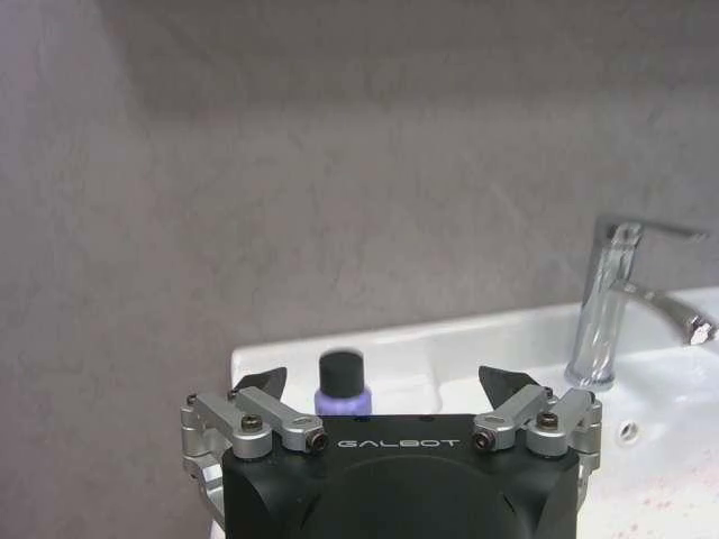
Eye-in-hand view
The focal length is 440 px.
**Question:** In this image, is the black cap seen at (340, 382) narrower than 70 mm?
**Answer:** Yes

